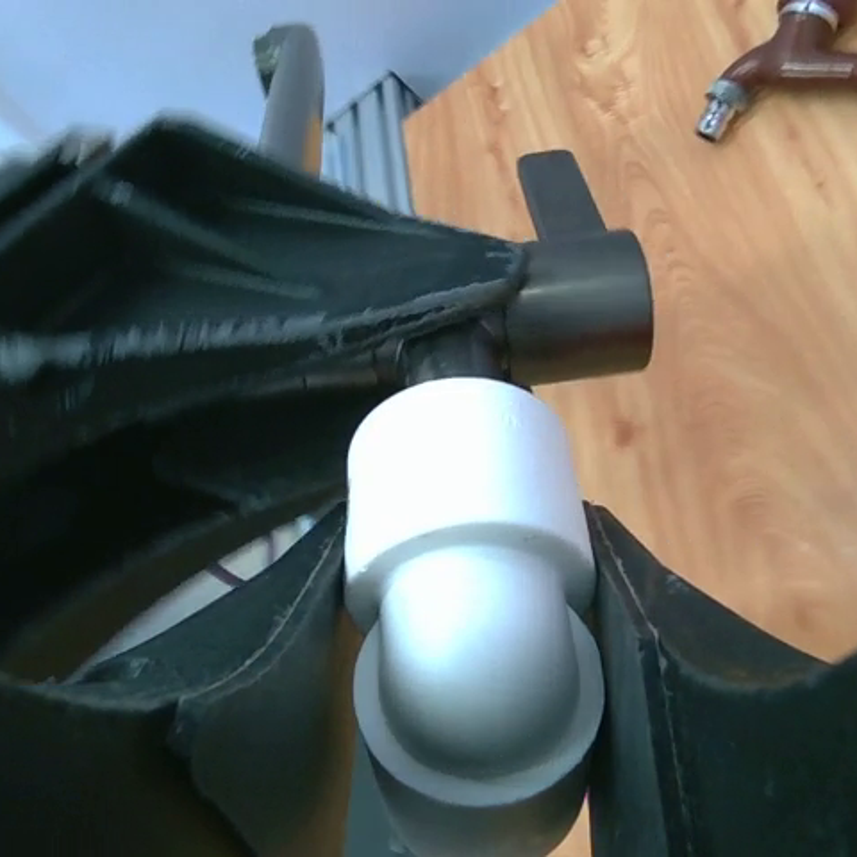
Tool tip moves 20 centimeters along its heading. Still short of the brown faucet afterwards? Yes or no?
Yes.
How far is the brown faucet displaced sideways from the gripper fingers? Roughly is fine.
17 centimeters to the right.
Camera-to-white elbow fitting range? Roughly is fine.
10 centimeters.
